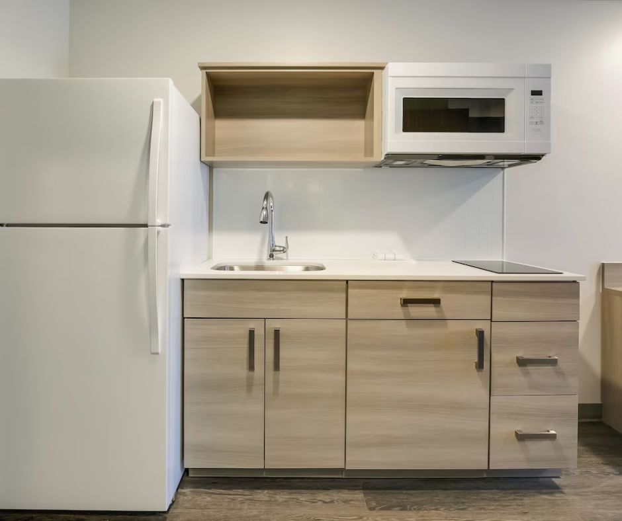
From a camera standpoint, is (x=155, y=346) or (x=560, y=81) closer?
(x=155, y=346)

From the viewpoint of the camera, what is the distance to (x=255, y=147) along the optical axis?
2428 millimetres

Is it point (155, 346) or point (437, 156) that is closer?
point (155, 346)

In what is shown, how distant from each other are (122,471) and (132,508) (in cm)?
14

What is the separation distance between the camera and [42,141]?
164cm

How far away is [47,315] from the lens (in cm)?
167

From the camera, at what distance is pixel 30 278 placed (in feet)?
5.45

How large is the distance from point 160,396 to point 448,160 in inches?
64.3

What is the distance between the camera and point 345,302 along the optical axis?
188 cm

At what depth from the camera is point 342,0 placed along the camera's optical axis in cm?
246

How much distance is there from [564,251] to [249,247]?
169cm

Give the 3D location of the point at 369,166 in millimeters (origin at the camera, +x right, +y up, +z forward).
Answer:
(304, 487, 2447)

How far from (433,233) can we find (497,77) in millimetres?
804

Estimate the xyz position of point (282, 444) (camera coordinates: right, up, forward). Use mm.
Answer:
(-113, -741, 1894)

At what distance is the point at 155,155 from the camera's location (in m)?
1.60

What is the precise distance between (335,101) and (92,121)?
1225 millimetres

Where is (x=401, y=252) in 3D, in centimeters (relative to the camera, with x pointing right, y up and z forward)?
(48, 4, 250)

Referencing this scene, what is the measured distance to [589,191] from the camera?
253 cm

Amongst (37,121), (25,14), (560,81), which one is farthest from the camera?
(560,81)

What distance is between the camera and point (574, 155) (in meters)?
2.52

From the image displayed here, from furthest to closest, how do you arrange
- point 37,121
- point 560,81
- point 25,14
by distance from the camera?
point 560,81 → point 25,14 → point 37,121

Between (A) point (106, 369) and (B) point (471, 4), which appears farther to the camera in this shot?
(B) point (471, 4)

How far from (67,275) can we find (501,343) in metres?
1.66
